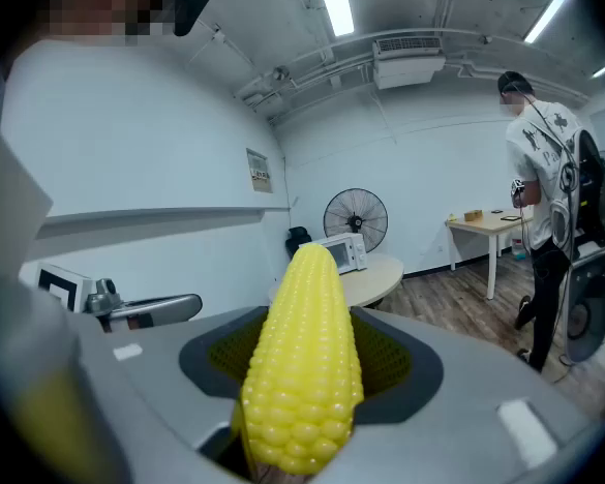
Question: Where in the image do you see the white microwave, and how far from the camera (in centimetres)? It may not be in the frame, in which case answer "not visible".
Answer: (x=344, y=250), 109 centimeters

